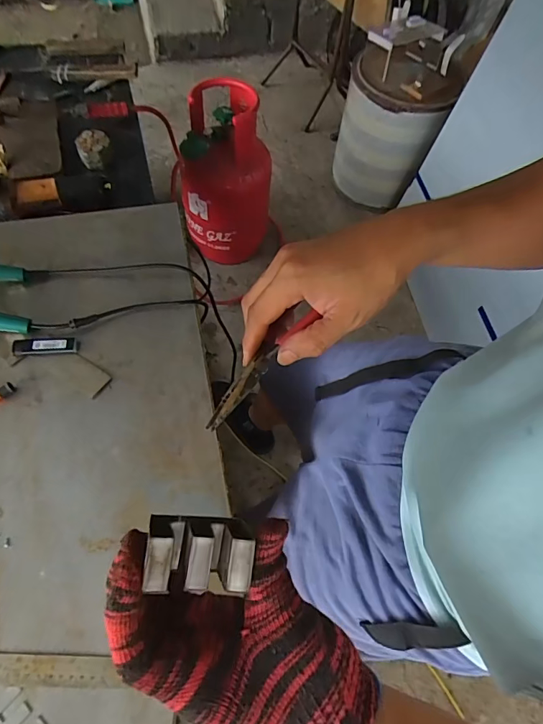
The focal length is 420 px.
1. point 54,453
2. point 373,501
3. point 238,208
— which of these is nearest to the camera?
point 373,501

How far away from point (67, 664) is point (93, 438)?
0.230 meters

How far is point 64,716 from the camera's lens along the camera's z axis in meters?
0.411

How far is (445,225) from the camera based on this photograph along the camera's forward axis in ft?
1.031

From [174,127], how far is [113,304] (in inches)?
68.32

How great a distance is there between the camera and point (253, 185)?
51.95 inches

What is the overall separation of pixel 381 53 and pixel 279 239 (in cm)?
71.0

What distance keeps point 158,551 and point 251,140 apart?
1.243 meters

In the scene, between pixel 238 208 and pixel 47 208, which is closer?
pixel 47 208

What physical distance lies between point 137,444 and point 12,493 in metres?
0.147

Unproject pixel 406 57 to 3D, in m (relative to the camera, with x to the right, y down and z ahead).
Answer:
(0.471, -1.063, 1.448)

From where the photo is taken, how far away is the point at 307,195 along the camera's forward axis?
5.922 feet

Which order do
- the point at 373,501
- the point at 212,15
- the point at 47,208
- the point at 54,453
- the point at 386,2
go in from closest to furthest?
the point at 373,501 → the point at 54,453 → the point at 47,208 → the point at 386,2 → the point at 212,15

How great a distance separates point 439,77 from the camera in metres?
1.464

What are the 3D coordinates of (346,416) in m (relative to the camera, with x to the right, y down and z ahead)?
(0.094, 0.067, 0.530)

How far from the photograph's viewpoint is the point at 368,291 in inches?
11.71

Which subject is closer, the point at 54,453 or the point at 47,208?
the point at 54,453

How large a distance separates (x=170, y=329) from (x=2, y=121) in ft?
2.502

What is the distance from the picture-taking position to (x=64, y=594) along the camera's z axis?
0.455 metres

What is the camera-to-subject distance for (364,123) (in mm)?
1461

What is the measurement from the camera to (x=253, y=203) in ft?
4.504

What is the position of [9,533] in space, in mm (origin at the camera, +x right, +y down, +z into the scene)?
(-293, 191, 477)

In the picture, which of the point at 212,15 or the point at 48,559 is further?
the point at 212,15
